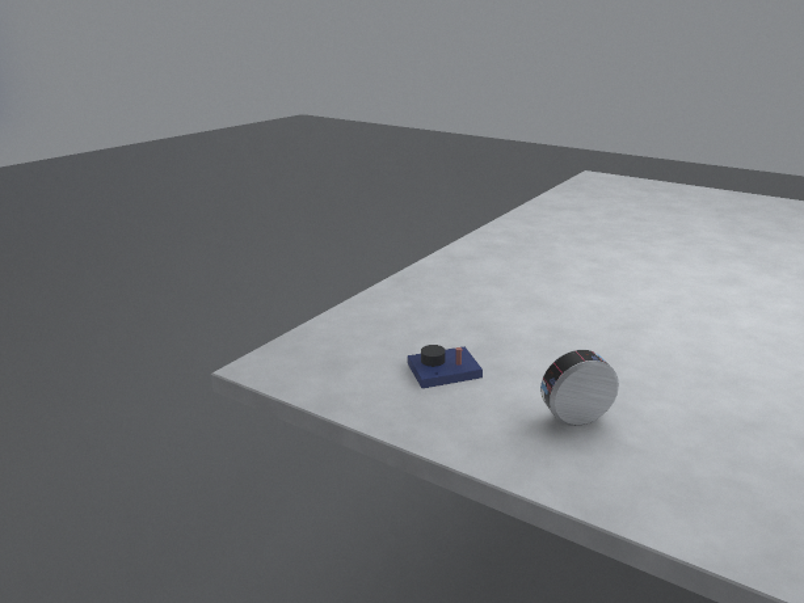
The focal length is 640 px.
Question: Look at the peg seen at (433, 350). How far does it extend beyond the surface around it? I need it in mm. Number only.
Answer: 15

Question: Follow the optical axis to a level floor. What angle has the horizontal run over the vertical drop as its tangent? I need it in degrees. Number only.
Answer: 65

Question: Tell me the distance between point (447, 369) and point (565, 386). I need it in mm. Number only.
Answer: 178

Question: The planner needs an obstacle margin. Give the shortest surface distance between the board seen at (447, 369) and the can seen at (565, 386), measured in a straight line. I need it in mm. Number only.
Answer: 107

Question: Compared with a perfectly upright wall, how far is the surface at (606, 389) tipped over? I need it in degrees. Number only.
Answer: 0

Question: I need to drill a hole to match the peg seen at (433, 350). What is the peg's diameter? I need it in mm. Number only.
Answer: 32

